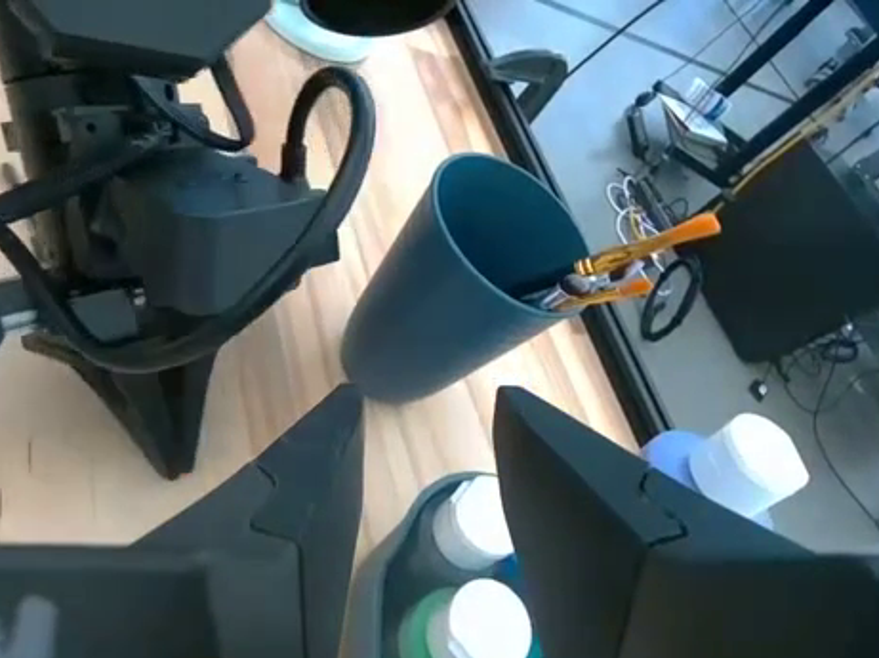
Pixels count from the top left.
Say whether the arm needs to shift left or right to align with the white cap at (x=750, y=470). right
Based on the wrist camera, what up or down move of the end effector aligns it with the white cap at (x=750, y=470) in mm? down: 47 millimetres
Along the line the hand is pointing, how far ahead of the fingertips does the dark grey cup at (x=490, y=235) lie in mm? about 211 millimetres
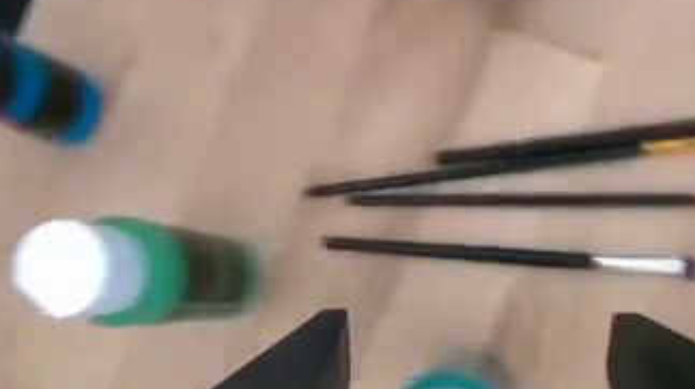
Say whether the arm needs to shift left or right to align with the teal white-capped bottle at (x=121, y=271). left
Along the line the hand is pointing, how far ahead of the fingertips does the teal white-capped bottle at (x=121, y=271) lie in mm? about 84 millimetres
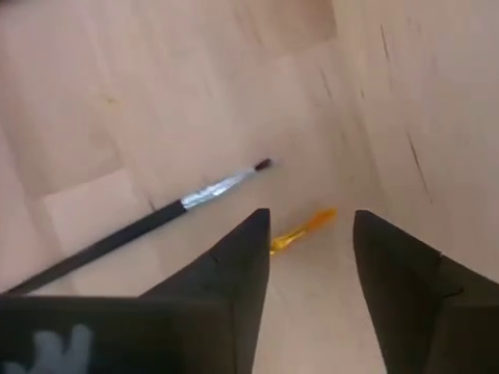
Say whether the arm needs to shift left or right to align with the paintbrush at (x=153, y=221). left
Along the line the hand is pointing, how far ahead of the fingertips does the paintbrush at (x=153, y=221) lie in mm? about 24 millimetres
